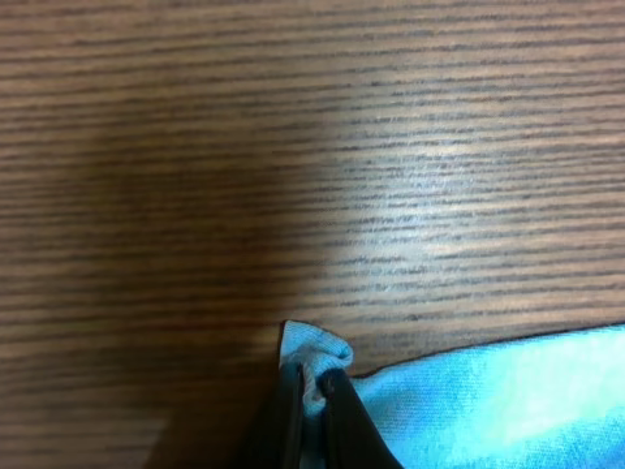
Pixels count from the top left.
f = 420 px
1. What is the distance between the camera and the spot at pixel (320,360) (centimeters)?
9.8 cm.
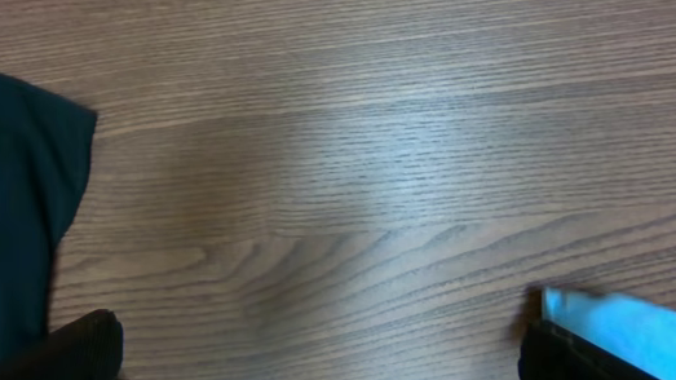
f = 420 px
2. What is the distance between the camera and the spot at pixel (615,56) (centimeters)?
30.0 cm.
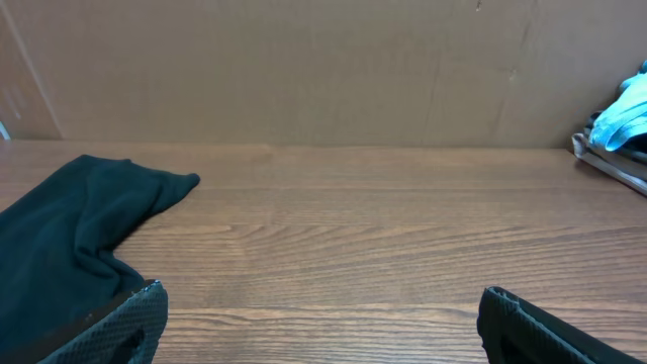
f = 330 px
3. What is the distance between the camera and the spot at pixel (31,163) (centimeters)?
51.2 cm.
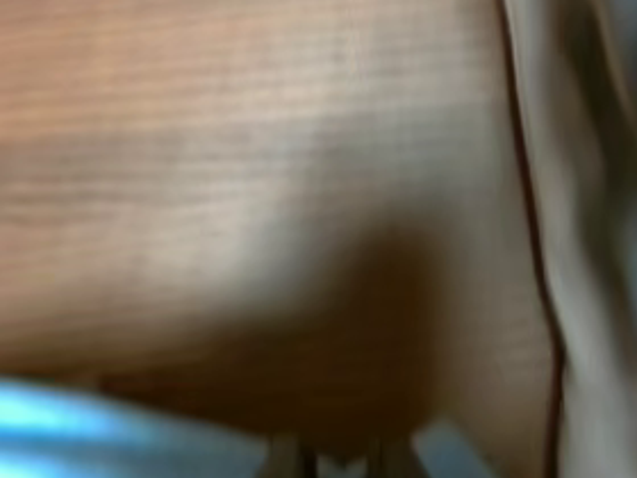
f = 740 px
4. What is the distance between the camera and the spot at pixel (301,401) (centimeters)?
17.3 cm.
